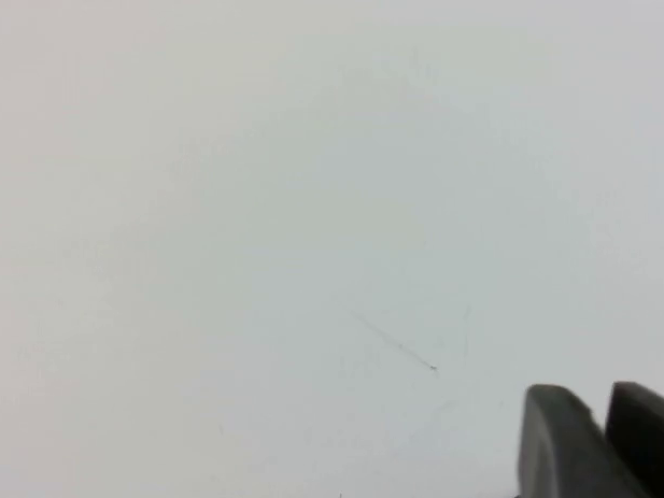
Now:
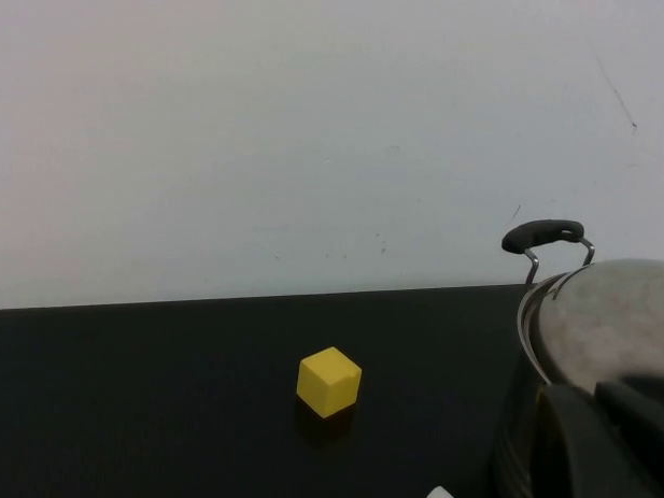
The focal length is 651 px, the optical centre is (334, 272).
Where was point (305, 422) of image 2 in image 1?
out of view
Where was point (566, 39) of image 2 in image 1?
[314, 317]
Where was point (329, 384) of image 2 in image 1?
out of view
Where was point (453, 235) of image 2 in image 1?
out of view
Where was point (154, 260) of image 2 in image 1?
out of view
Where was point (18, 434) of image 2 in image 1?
out of view
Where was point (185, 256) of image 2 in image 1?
out of view
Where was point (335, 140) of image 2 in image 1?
out of view
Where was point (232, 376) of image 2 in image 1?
out of view
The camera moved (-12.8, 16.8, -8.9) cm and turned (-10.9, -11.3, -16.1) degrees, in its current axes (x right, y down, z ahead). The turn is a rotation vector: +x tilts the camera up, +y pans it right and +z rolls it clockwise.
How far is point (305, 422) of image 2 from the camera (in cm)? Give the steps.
Match in image 1: out of view, so can't triangulate
Depth by eye: about 52.1 cm
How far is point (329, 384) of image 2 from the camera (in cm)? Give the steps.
Match in image 1: out of view, so can't triangulate
Depth by eye: about 51.3 cm
